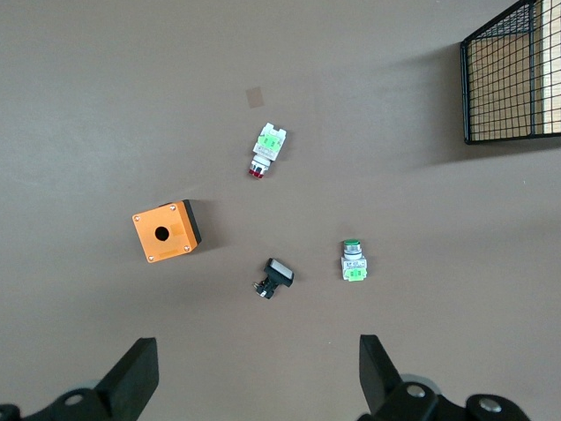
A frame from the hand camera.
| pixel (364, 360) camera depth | 13.8 cm. |
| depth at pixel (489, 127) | 51.8 cm. |
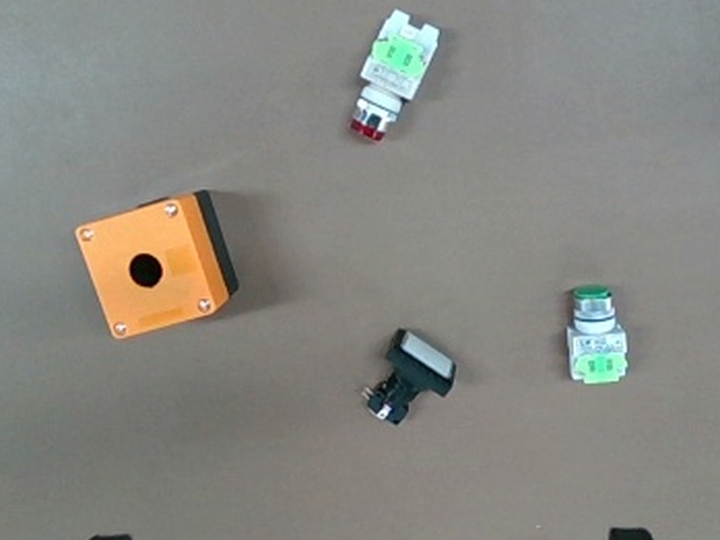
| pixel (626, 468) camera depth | 58.0 cm. |
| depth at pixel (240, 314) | 58.2 cm. |
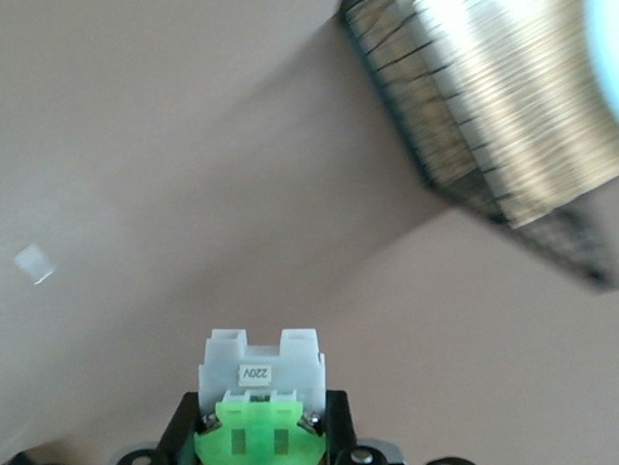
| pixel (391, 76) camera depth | 32.8 cm. |
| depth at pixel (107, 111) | 38.1 cm. |
